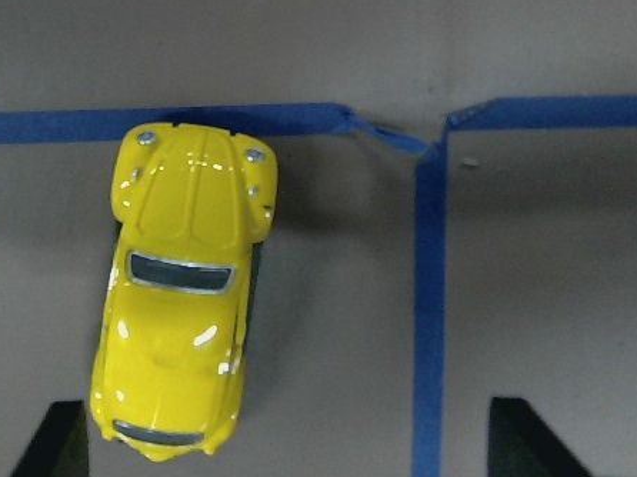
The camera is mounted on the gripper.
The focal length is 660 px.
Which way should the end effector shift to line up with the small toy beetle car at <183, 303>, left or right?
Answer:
left
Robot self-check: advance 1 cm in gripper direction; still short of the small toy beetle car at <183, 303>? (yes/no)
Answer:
yes
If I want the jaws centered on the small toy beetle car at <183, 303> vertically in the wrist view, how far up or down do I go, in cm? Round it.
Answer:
up 2 cm
